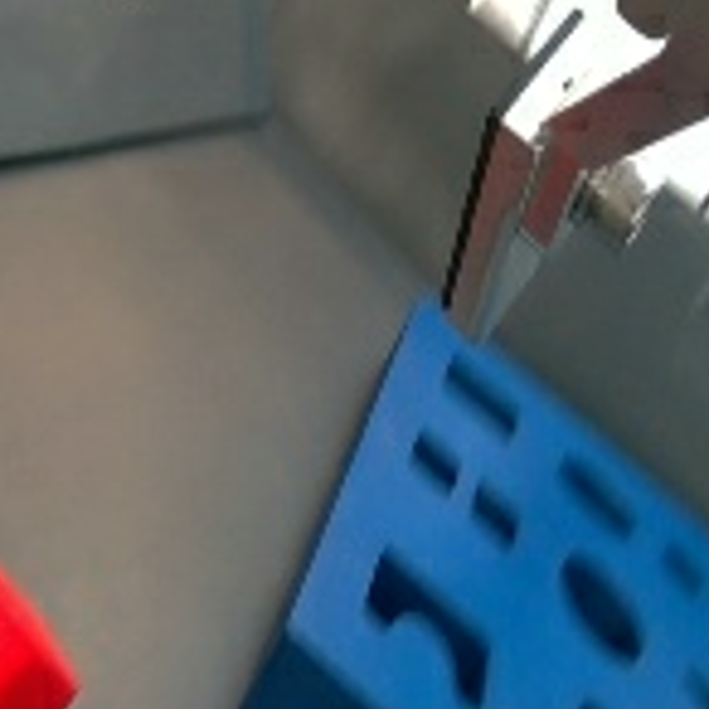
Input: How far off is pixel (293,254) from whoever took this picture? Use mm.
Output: 515
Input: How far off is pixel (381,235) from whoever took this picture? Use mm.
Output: 592
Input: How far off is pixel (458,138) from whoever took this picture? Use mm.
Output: 564
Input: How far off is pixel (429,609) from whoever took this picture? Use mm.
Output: 321
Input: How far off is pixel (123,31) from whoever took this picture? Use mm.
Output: 482
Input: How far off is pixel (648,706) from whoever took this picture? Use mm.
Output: 347
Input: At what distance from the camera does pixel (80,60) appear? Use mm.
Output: 450
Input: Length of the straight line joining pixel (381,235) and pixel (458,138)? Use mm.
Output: 81
